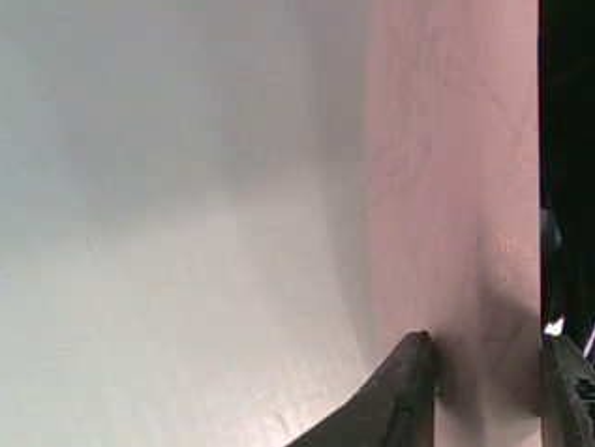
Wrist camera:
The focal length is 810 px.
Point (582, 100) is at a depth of 16.9 cm.
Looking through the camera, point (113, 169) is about 21.1 cm away.
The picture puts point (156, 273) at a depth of 21.6 cm.
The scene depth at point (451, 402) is 14.3 cm.
